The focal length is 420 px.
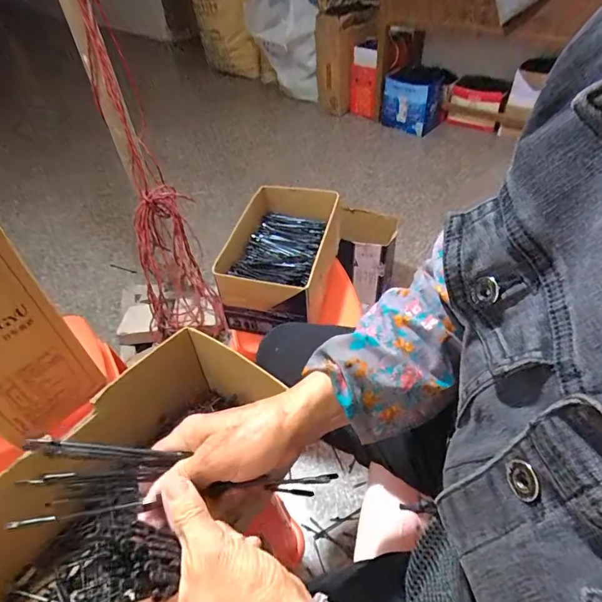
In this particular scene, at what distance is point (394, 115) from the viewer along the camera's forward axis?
1.949 m

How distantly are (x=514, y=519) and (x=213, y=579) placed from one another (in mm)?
154

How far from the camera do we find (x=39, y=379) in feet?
1.961

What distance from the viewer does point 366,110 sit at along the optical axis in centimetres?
198.0

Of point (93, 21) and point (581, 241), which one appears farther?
point (93, 21)

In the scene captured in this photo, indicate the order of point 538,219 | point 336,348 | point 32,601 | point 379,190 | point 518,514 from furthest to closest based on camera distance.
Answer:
point 379,190, point 32,601, point 336,348, point 538,219, point 518,514

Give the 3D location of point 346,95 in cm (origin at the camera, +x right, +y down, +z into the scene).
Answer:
(23.5, -106.6, 215.3)

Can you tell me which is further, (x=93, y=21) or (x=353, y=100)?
(x=353, y=100)

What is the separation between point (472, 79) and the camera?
1.835 meters

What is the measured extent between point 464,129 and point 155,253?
5.189 ft

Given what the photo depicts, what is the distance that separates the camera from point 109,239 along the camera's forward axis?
1.430 meters

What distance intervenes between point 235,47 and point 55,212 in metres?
1.261

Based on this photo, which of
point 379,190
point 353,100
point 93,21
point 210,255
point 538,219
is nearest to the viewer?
point 538,219

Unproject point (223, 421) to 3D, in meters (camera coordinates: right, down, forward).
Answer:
(-0.054, 0.084, 0.287)

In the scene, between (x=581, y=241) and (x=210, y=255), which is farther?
(x=210, y=255)

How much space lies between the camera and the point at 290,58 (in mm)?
1987

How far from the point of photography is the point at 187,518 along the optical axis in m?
0.249

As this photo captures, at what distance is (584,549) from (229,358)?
457 mm

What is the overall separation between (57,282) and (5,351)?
2.955 feet

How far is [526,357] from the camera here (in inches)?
7.64

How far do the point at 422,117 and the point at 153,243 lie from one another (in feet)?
4.808

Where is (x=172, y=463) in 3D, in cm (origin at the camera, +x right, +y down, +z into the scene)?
(-9.0, 11.4, 29.2)

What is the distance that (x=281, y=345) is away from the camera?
0.526 m
